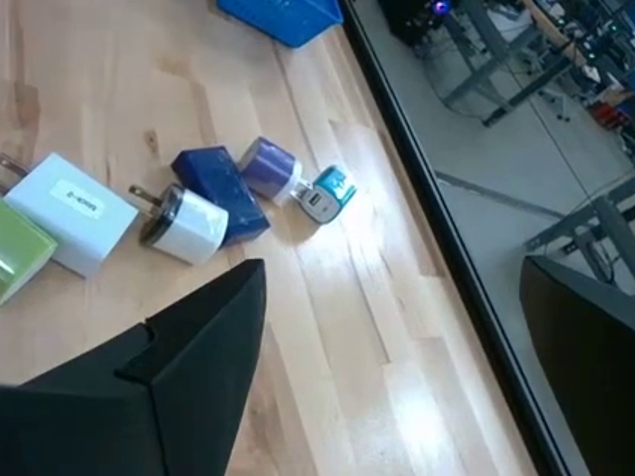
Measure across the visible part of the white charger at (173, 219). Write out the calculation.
Physical size ≈ 3.4 cm
Edge pixels: (161, 251), (186, 190)
Size in the image = √((186 − 161)² + (251 − 190)²) = 66 px
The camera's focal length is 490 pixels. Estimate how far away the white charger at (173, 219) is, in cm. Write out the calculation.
Distance from the camera = focal length × physical size ÷ size in the image = 490 × 3.4 ÷ 66 = 25.2 cm
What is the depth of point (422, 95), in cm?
321.1
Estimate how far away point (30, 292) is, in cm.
20.6
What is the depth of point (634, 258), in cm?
251.0
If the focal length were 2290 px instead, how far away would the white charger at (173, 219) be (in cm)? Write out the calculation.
Distance from the camera = focal length × physical size ÷ size in the image = 2290 × 3.4 ÷ 66 = 118.0 cm
